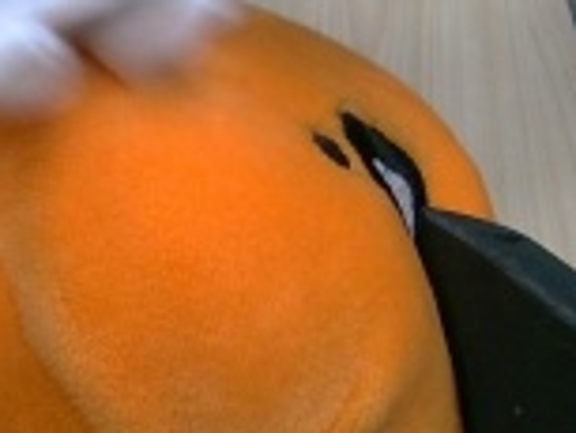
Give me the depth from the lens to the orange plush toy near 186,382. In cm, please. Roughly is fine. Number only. 7
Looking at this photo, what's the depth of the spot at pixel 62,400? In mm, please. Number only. 71
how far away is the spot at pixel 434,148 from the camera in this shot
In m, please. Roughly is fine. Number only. 0.11
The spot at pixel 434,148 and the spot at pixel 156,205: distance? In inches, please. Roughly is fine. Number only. 2
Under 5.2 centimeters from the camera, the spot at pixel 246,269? No
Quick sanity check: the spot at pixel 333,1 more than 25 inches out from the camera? No
